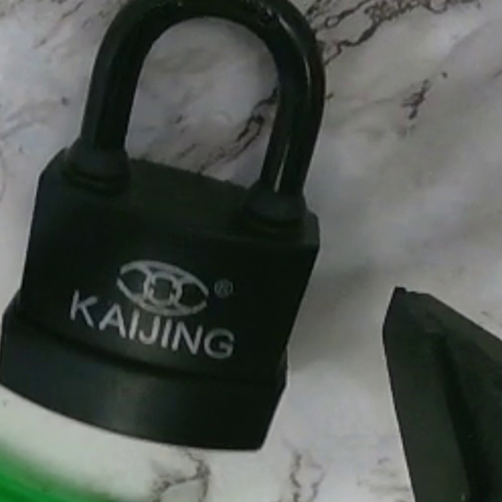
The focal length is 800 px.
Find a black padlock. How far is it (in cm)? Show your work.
Pixel: (148, 322)
Endpoints: (45, 170), (318, 238)
Span in the image = sqrt((318 - 45)^2 + (238 - 170)^2) = 281 px
Physical span: about 5.1 cm
Distance = focal length * physical span / span in the image = 800 * 5.1 / 281 = 14.5 cm
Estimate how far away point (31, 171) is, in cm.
16.5
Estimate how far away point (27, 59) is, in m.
0.155
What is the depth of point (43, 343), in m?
0.152
